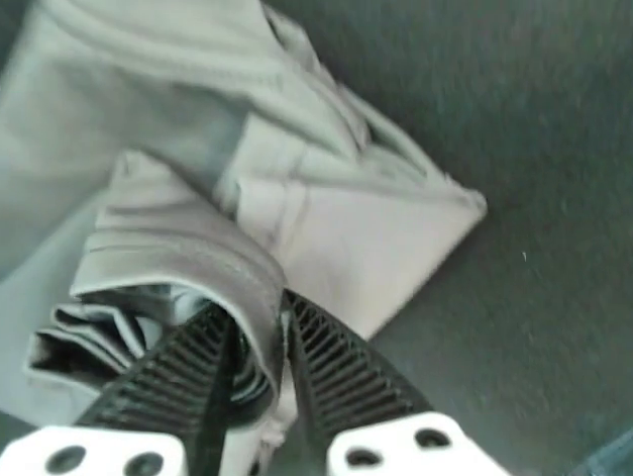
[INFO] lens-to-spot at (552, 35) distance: 15.6 cm
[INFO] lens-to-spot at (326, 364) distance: 10.1 cm
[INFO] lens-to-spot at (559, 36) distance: 15.6 cm
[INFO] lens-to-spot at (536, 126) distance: 16.7 cm
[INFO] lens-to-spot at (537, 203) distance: 17.7 cm
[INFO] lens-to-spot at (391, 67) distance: 16.2 cm
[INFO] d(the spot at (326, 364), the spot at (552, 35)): 13.6 cm
